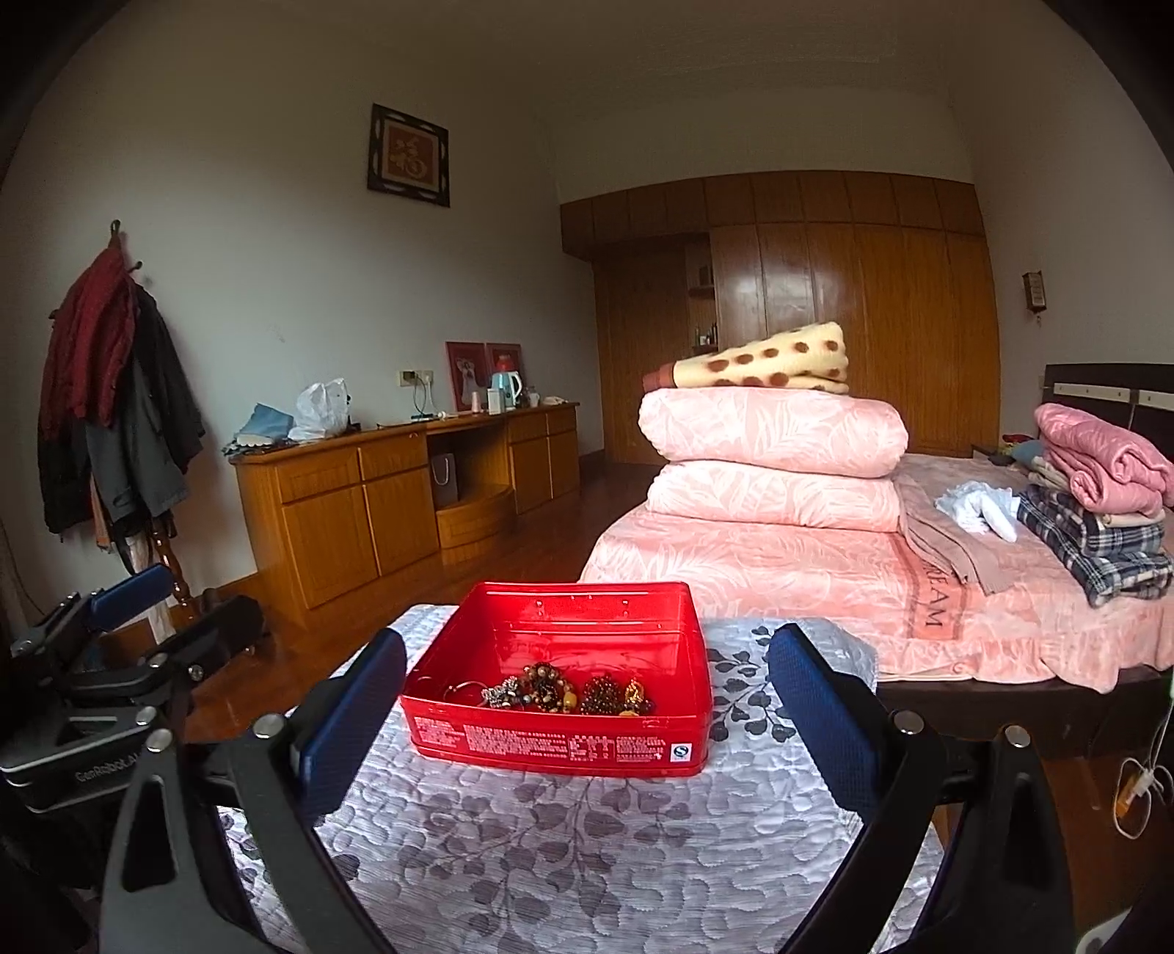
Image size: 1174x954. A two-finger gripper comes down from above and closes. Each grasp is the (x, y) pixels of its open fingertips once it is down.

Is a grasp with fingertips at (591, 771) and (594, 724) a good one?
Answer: Yes

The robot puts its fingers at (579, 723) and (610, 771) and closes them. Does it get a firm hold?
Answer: Yes

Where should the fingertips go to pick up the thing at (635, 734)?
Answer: [[679, 687], [720, 666]]

